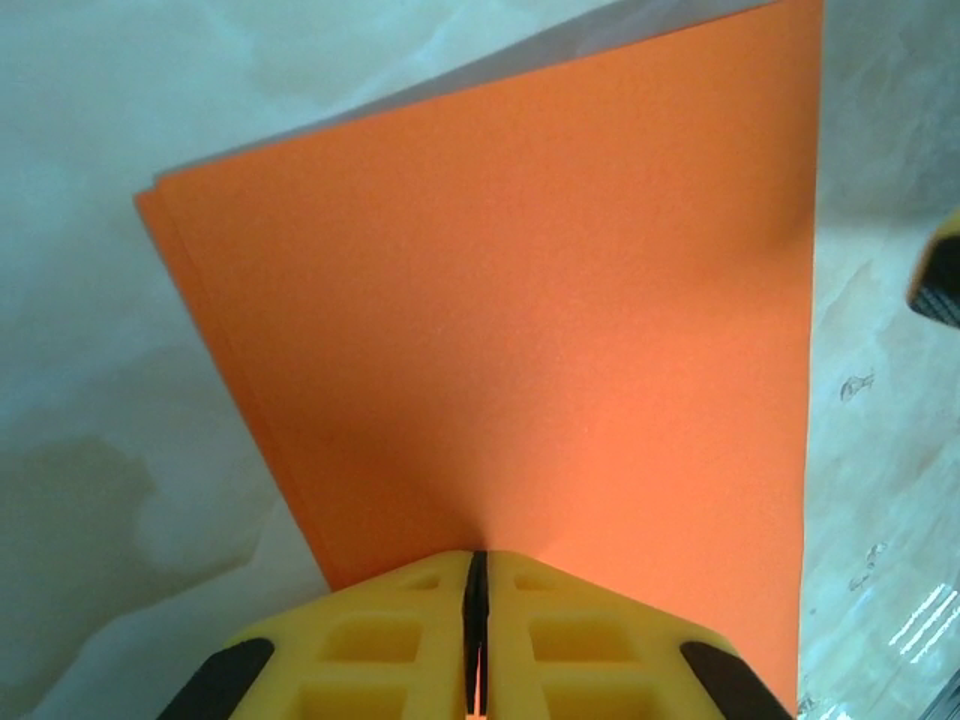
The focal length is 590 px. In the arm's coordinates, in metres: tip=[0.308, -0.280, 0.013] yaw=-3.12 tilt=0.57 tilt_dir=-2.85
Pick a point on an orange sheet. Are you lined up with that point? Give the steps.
Orange sheet: at (501, 314)
Going straight down, the gripper lands at: (474, 579)
Error right in the image ≈ 0.004 m
Error up in the image ≈ 0.043 m
Image right, in the arm's axes = (cos(yaw), sin(yaw)) = (cos(-3.12), sin(-3.12)) = (-1.000, -0.022)
Image up, in the arm's axes = (-sin(yaw), cos(yaw)) = (0.022, -1.000)
Move = error right × image right + error up × image up = 0.004 × (-1.000, -0.022) + 0.043 × (0.022, -1.000) = (-0.003, -0.043) m
Target = tip + move = (0.308, -0.280) + (-0.003, -0.043) = (0.305, -0.323) m
Length of the move = √((-0.003)² + (-0.043)²) = 0.043 m
Lined up (within 0.02 m)? 0.043 ≥ 0.02, so no
